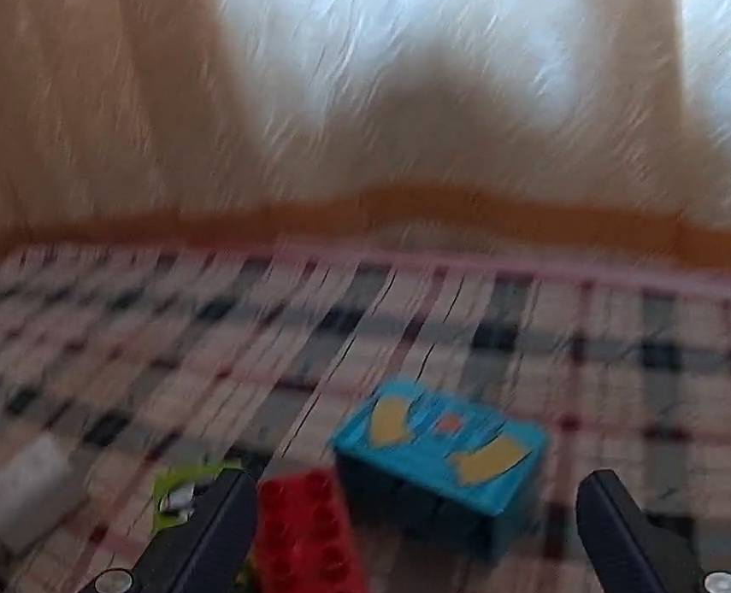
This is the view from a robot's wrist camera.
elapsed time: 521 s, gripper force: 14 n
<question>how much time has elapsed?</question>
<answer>521 s</answer>
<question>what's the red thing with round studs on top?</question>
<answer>a toy building brick</answer>
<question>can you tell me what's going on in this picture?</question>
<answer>a gripper is over a checked cloth with a red studded brick, a blue block with yellow markings, a green piece and a blurry white object, in front of a light curtain.</answer>
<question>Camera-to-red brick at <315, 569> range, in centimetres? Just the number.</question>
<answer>14</answer>
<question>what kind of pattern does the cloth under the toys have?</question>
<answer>a plaid check pattern</answer>
